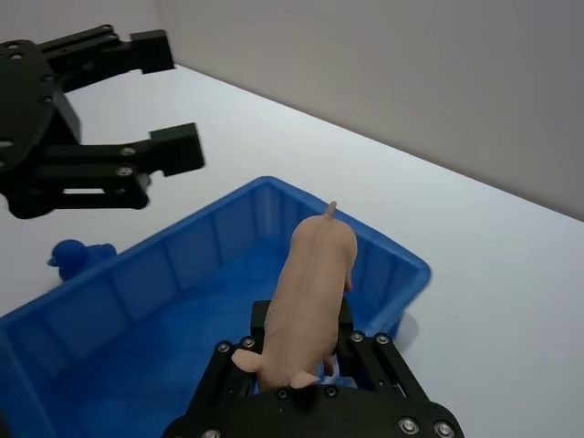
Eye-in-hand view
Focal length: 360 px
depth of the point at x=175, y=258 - 297 millimetres
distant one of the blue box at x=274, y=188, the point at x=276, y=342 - the blue box at x=274, y=188
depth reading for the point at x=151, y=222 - 402 millimetres
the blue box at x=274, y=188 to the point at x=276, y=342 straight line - 210 millimetres
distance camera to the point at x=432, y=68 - 443 millimetres
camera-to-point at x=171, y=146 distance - 138 millimetres
